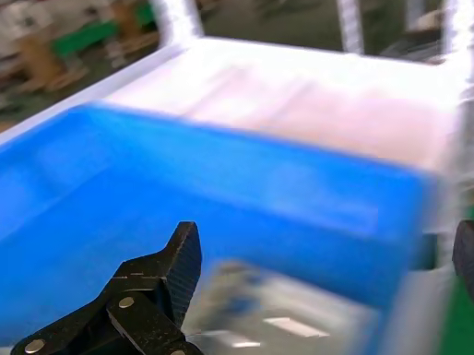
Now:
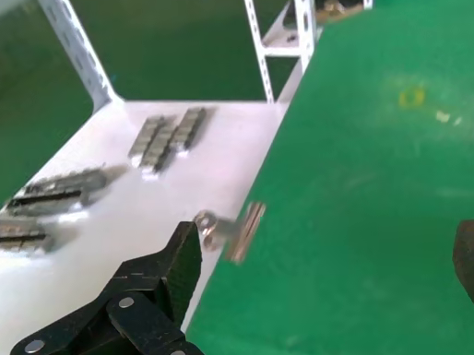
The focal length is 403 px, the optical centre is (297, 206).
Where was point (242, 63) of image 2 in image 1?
hidden
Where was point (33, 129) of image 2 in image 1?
hidden
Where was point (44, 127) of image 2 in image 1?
hidden
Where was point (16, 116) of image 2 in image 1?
hidden
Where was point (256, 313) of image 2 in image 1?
out of view
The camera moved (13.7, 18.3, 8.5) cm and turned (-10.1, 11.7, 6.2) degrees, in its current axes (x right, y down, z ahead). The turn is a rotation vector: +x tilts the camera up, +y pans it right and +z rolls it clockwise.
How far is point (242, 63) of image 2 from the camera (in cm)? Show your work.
In image 1: hidden, so can't triangulate
Depth by eye ≈ 229.8 cm
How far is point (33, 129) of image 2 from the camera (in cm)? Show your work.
In image 1: hidden, so can't triangulate
Depth by eye ≈ 219.8 cm
